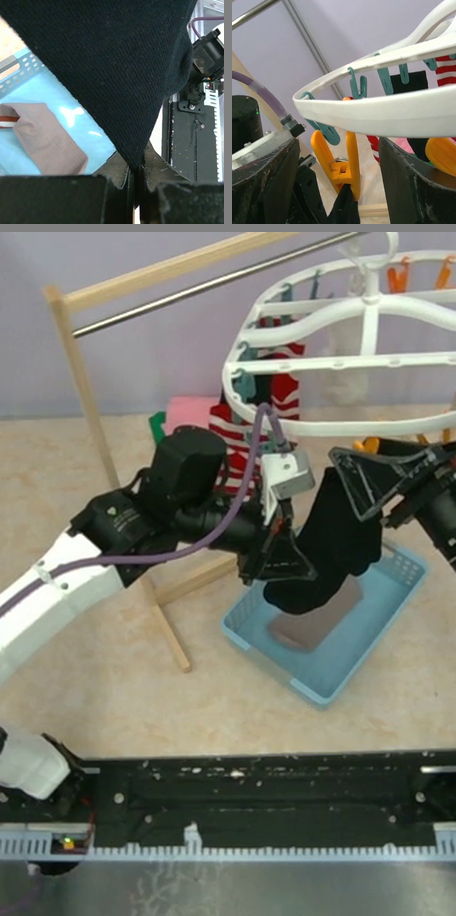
(1) Does the surface at (206, 115) appear closer to the camera than the surface at (80, 47) in this picture?
Solution: nope
(2) Does the surface at (58, 56) appear closer to the camera than the surface at (172, 154) in this picture?
Solution: yep
(3) Does the surface at (170, 137) appear closer to the camera than the surface at (147, 128) in this picture?
Solution: nope
(4) Does the black sock near (112, 57) appear closer to the camera than the surface at (204, 96) in this picture?
Solution: yep
